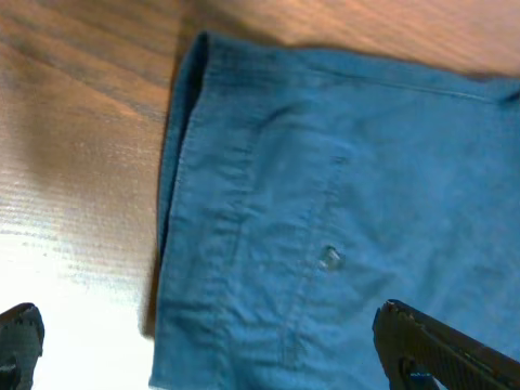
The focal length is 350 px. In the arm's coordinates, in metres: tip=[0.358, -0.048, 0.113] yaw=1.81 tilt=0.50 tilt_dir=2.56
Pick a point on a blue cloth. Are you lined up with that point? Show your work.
Blue cloth: at (356, 190)
Where the gripper would land: (129, 226)
Offset right in the image ~ 0.173 m
Offset up in the image ~ 0.017 m
Image right, in the arm's axes = (cos(yaw), sin(yaw)) = (cos(1.81), sin(1.81)) = (-0.237, 0.972)
Image up, in the arm's axes = (-sin(yaw), cos(yaw)) = (-0.972, -0.237)
Move = offset right * image right + offset up * image up = 0.173 * (-0.237, 0.972) + 0.017 * (-0.972, -0.237) = (-0.058, 0.164) m
New position = tip + move = (0.358, -0.048) + (-0.058, 0.164) = (0.300, 0.116) m
Length of the move = sqrt((-0.058)**2 + 0.164**2) = 0.174 m
Lined up (within 0.02 m)? 0.174 >= 0.02, so no
